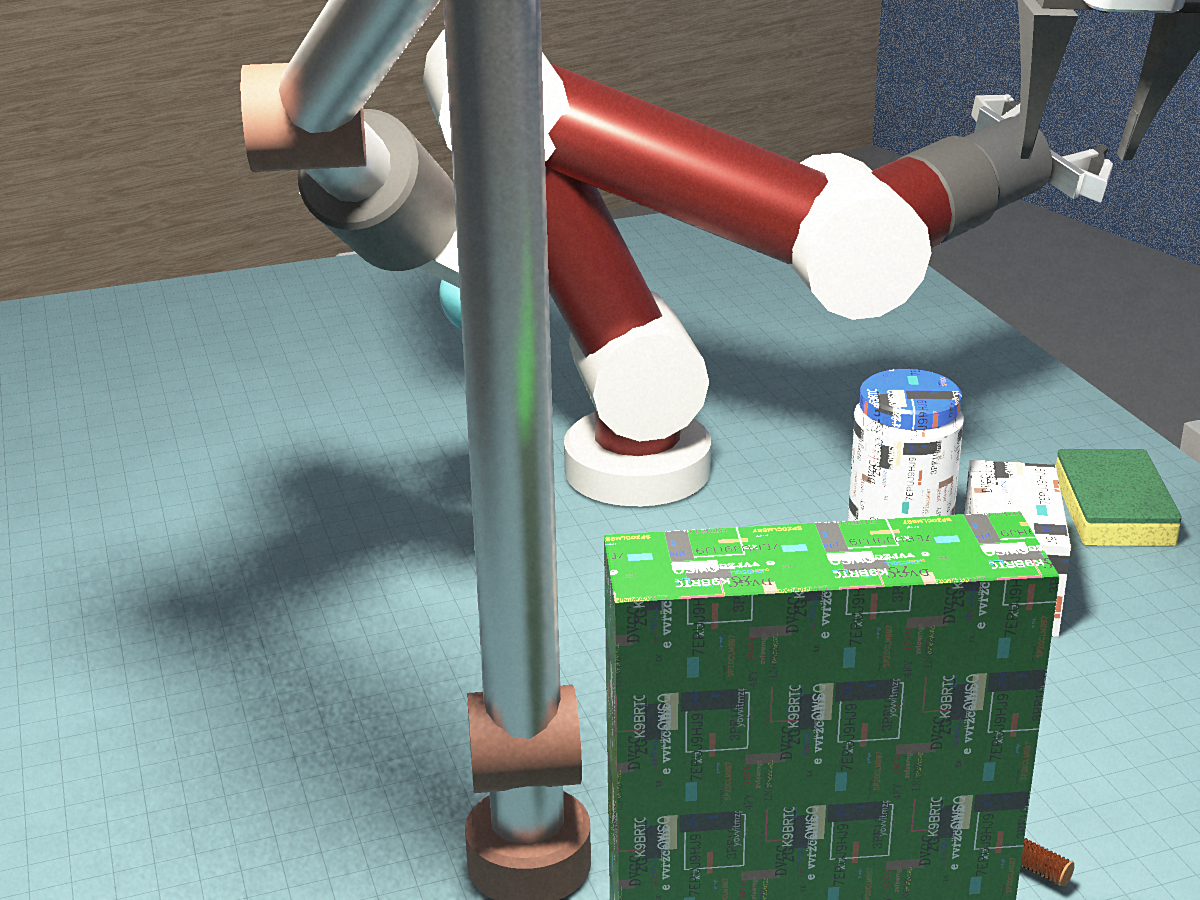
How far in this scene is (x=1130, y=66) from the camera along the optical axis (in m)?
4.114

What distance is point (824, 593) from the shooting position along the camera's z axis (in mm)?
735

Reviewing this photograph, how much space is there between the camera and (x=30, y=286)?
3684 millimetres

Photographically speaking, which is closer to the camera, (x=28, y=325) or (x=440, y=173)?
(x=440, y=173)

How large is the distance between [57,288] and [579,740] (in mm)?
3107

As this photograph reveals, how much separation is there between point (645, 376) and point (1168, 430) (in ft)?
7.740

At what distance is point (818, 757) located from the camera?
0.778m

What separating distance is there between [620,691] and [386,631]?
44.9 centimetres

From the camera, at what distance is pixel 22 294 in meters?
3.681

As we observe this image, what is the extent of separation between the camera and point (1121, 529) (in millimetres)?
1246

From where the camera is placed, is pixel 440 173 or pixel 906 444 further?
pixel 906 444

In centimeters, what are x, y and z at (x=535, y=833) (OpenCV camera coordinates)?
(-3.5, 21.0, 92.3)

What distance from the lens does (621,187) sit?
46.52 inches

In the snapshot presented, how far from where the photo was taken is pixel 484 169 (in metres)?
0.733

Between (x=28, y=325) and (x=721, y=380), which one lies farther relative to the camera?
(x=28, y=325)

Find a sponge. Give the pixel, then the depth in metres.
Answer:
(1117,498), 1.265 metres

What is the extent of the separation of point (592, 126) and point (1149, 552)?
1.689 ft

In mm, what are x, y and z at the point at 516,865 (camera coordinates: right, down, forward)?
(-45, 225, 916)
